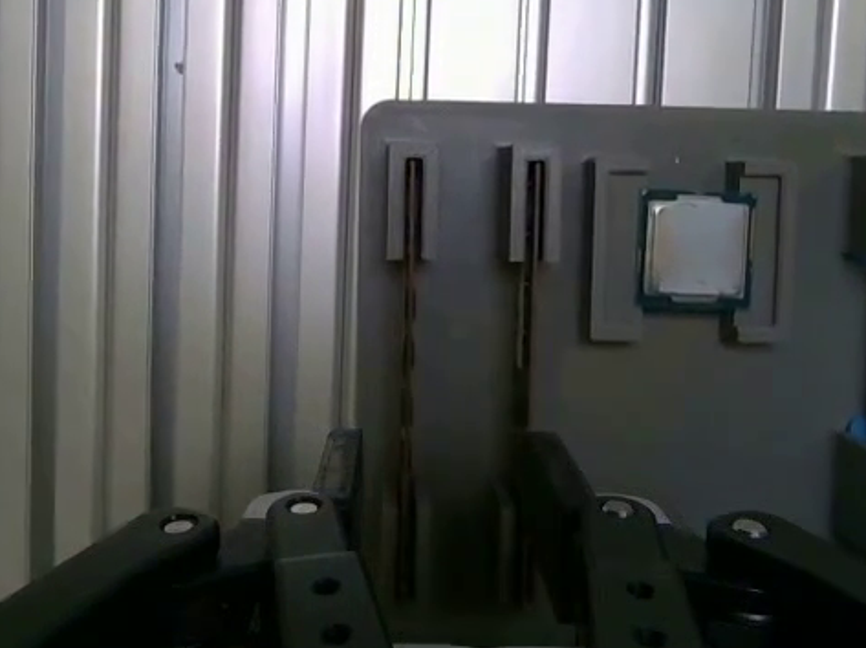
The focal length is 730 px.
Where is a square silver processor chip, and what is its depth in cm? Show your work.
Pixel: (694, 231)
Edges: (694, 302), (699, 194)
Span in pixels = √((699 - 694)² + (302 - 194)²) = 108 px
Actual span ≈ 3.4 cm
Depth = focal length × actual span / span in pixels = 730 × 3.4 / 108 = 23.0 cm
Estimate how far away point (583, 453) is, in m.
0.238
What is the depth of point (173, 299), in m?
0.241
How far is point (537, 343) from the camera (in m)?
0.236
